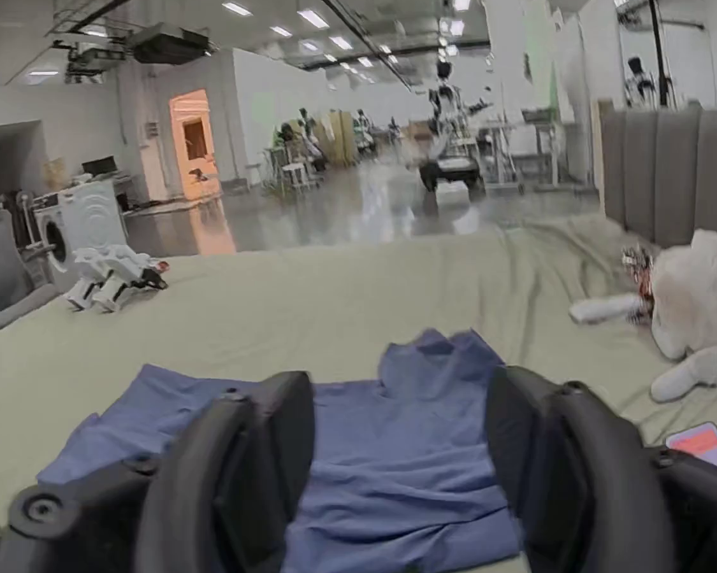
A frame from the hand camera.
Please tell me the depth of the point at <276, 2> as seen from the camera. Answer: 6.01m
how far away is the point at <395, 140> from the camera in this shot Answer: 6.97m
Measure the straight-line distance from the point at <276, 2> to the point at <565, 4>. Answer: 6.04m
